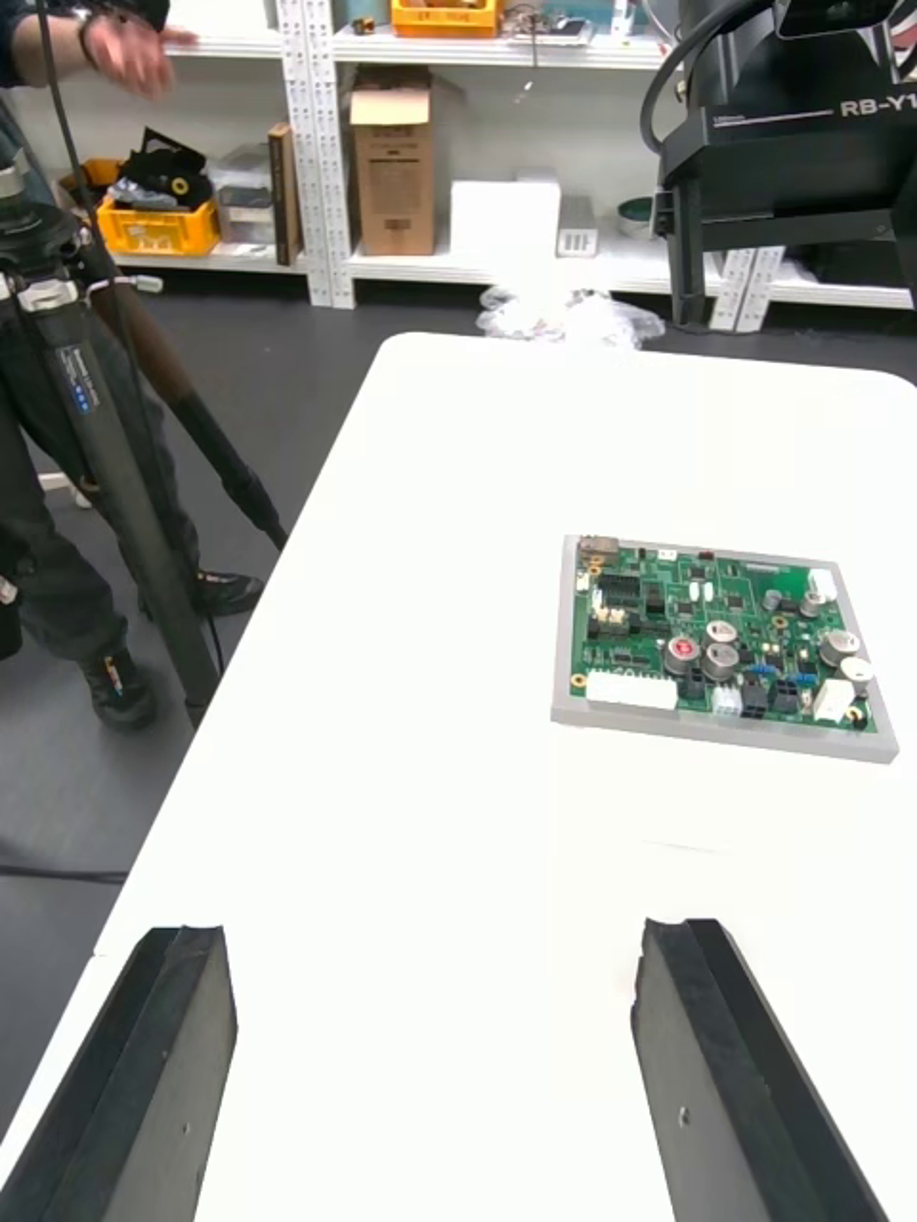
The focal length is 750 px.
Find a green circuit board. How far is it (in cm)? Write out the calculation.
Position in the image: (621, 608)
Opposite edges: (573, 615), (825, 647)
Size in the image = √((825 - 573)² + (647 - 615)²) = 254 px
Actual size ≈ 16.3 cm
Distance from the camera = focal length × actual size / size in the image = 750 × 16.3 / 254 = 48.1 cm
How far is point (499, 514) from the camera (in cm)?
81.7
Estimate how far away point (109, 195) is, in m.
2.558
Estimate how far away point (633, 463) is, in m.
0.886
